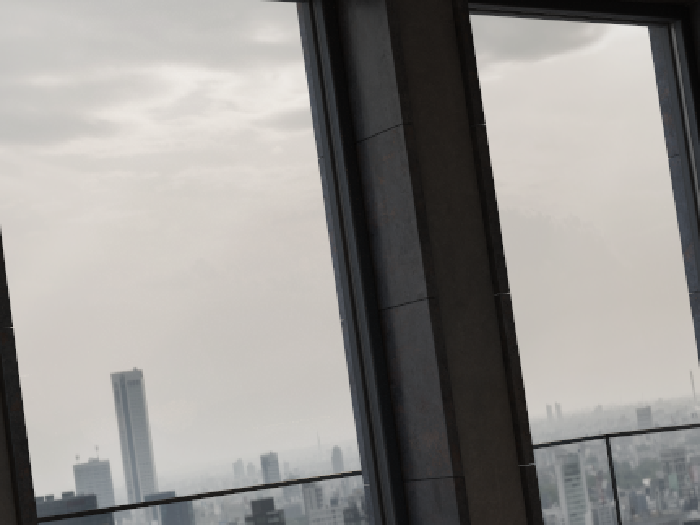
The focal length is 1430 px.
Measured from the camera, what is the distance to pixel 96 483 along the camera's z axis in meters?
4.31

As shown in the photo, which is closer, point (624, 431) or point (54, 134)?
point (54, 134)

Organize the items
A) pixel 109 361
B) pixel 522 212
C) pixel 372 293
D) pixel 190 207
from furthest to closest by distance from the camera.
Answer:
pixel 522 212 → pixel 372 293 → pixel 190 207 → pixel 109 361

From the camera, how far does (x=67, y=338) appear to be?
4343 millimetres

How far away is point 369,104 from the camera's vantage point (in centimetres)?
508

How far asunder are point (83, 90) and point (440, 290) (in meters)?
1.38

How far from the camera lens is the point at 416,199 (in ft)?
16.2

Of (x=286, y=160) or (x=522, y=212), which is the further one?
(x=522, y=212)

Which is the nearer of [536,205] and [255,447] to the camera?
[255,447]

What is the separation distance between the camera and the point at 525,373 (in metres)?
5.51

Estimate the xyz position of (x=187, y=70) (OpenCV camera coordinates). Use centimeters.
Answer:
(-54, -63, 481)

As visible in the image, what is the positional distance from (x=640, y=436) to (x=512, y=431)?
99 cm

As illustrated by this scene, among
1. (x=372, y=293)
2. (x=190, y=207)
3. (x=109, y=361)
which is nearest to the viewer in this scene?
(x=109, y=361)

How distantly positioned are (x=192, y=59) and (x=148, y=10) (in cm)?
22

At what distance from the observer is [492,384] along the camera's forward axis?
16.5 ft

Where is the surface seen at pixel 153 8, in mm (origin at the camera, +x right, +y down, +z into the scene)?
(-650, -832, 4772)

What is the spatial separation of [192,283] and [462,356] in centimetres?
97

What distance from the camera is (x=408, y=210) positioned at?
4938mm

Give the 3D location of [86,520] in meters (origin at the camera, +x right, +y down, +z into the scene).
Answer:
(-0.80, 0.78, 4.26)

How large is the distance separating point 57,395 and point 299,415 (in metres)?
0.91

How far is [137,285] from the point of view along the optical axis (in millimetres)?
4531

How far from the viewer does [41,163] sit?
440cm

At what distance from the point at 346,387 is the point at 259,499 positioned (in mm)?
543
